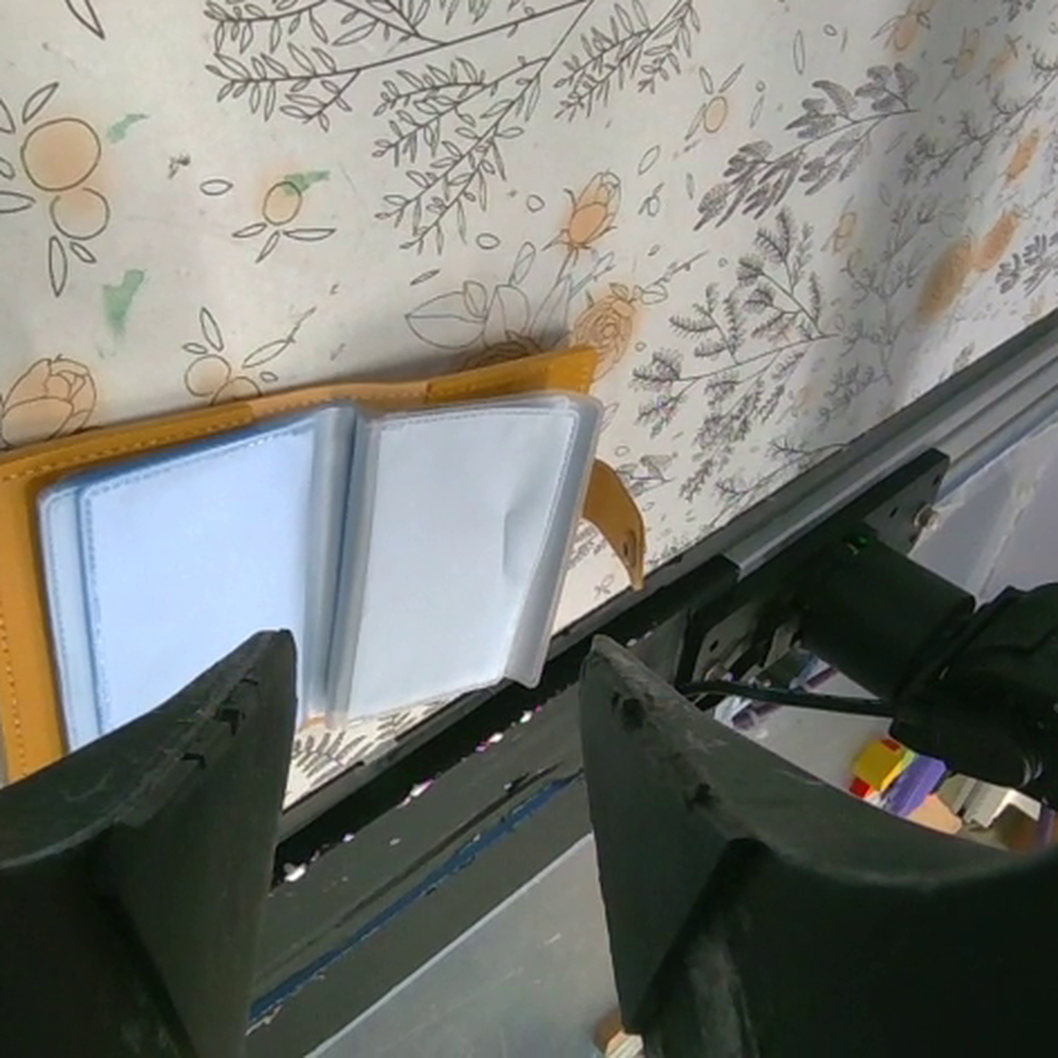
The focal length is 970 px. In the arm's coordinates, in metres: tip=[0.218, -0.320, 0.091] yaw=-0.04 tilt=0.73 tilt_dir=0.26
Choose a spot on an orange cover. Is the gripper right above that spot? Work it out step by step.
Orange cover: at (10, 480)
Going straight down, the gripper lands at: (199, 453)
Offset right in the image ≈ -0.034 m
Offset up in the image ≈ 0.007 m, after correcting for the viewing angle (in raw pixels, the point is below the landing spot)
Image right, in the arm's axes = (cos(yaw), sin(yaw)) = (cos(-0.04), sin(-0.04)) = (0.999, -0.040)
Image up, in the arm's axes = (-sin(yaw), cos(yaw)) = (0.040, 0.999)
Move = offset right × image right + offset up × image up = -0.034 × (0.999, -0.040) + 0.007 × (0.040, 0.999) = (-0.034, 0.008) m
Target = tip + move = (0.218, -0.320) + (-0.034, 0.008) = (0.184, -0.312) m
Length of the move = √((-0.034)² + 0.008²) = 0.035 m
Lined up (within 0.02 m)? 0.035 ≥ 0.02, so no
